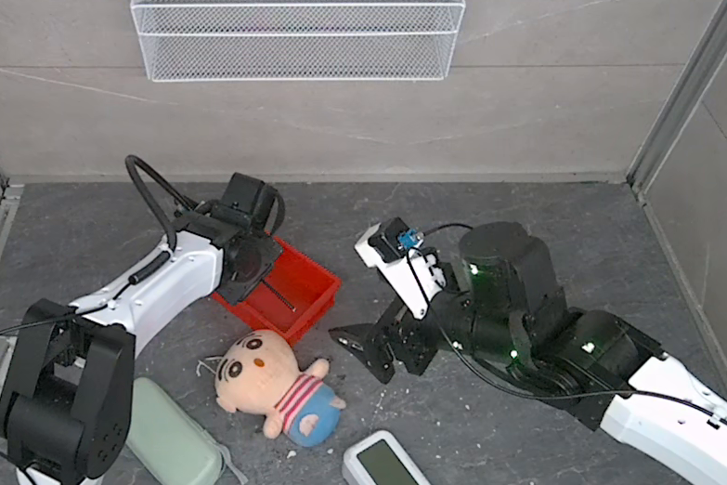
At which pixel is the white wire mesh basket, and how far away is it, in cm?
(378, 26), 90.4 cm
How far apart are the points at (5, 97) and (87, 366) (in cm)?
75.6
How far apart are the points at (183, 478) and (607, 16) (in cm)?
90.8
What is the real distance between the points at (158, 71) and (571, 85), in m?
0.670
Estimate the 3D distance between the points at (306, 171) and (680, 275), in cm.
67.6
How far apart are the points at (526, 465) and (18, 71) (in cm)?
96.7
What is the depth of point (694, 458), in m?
0.475
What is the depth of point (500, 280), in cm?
54.9
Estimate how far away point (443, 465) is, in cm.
90.0
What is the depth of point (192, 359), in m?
0.997
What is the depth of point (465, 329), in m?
0.608
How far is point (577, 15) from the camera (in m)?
1.024
